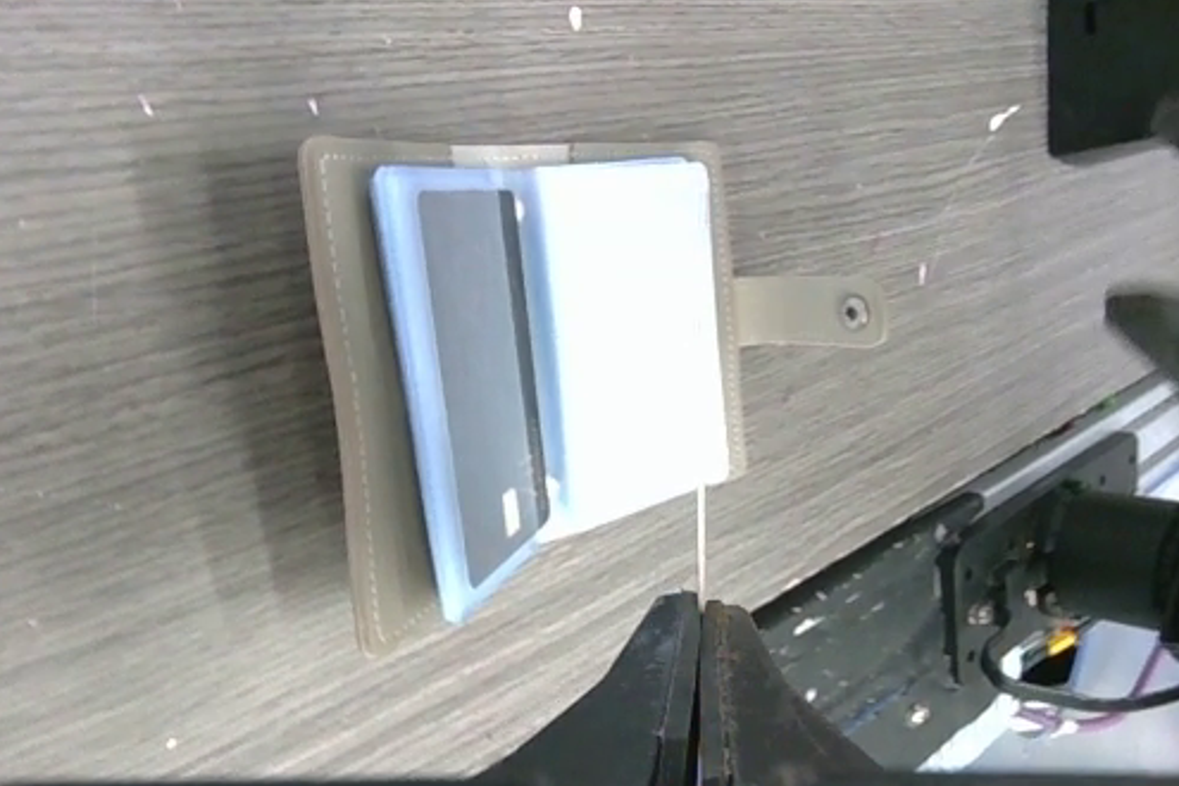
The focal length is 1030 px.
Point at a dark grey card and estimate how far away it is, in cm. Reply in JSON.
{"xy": [463, 217], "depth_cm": 22.4}
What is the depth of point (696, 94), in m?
0.306
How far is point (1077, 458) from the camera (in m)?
0.531
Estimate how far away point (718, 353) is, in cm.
31.2
